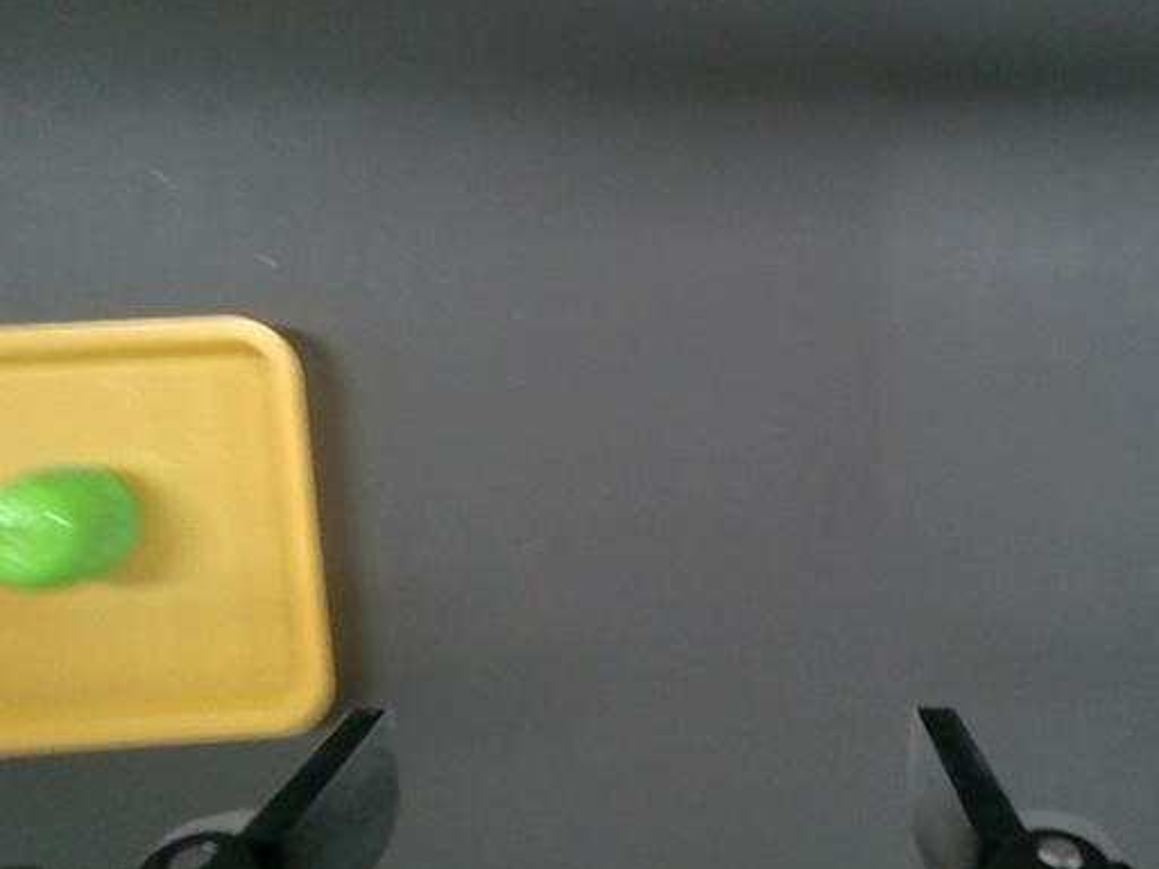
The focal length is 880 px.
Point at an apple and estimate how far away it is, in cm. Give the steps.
Location: (55, 528)
Edges: (43, 471), (66, 584)
Size in pixels = √((66 − 43)² + (584 − 471)²) = 115 px
Physical size ≈ 6.9 cm
Distance = focal length × physical size ÷ size in pixels = 880 × 6.9 ÷ 115 = 52.8 cm
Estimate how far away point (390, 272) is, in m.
0.549
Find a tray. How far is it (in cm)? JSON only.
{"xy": [261, 564], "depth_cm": 56.4}
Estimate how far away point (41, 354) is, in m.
0.529
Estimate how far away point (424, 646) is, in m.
0.576
